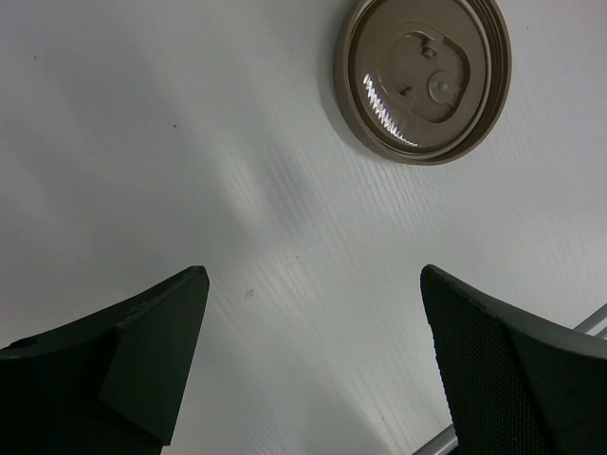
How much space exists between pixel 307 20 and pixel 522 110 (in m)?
0.168

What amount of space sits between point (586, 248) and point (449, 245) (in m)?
0.139

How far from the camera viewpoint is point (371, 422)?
0.907 feet

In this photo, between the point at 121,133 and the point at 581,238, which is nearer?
the point at 121,133

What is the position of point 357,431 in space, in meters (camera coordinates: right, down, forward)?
(0.036, 0.152, 0.274)

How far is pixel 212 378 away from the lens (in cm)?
23.4

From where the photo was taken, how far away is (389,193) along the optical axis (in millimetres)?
246

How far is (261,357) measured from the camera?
0.791ft

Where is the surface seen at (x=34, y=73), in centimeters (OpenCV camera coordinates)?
(-13.4, -7.6, 17.9)

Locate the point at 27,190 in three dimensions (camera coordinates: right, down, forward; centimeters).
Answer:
(-14.4, -1.9, 18.7)

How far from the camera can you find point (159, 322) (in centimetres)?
10.5

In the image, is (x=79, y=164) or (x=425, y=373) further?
(x=425, y=373)

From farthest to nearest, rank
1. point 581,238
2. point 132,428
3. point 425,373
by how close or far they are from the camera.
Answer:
point 581,238, point 425,373, point 132,428

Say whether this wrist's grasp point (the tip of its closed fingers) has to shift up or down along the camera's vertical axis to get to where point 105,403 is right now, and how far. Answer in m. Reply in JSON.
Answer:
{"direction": "down", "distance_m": 0.019}

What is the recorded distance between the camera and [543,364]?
6.9 centimetres

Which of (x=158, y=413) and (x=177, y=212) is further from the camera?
(x=177, y=212)

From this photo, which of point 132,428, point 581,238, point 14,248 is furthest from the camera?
point 581,238

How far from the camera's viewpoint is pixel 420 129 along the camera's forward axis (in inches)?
9.29

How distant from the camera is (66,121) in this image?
18.6 cm

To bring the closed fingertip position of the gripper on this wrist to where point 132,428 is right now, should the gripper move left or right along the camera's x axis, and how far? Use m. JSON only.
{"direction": "left", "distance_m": 0.045}

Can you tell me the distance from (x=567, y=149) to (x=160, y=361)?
1.041 feet

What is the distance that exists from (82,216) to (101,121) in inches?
2.01

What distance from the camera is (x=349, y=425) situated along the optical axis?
0.889ft

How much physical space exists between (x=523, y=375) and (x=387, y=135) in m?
0.177

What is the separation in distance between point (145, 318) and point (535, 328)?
0.312 ft

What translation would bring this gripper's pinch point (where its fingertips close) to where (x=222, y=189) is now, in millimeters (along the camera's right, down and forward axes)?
(-51, -42, 66)

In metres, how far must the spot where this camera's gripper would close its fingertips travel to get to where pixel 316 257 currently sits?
0.091
